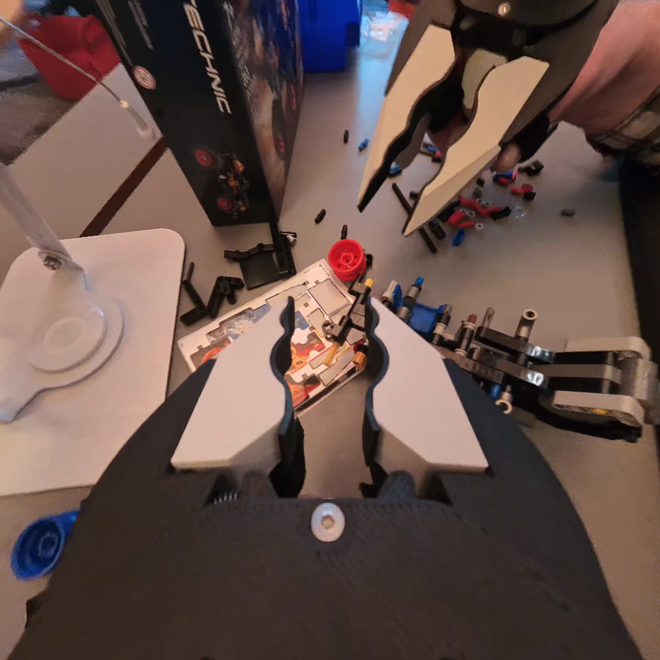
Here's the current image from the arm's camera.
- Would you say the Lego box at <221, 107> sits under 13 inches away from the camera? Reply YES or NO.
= YES
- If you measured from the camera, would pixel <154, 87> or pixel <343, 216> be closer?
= pixel <154, 87>
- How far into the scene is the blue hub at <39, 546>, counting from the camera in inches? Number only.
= 6.6
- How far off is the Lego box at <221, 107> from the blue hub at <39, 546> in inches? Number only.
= 11.9
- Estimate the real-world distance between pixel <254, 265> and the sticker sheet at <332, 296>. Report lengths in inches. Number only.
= 3.2
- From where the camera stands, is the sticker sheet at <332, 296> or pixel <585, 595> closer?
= pixel <585, 595>
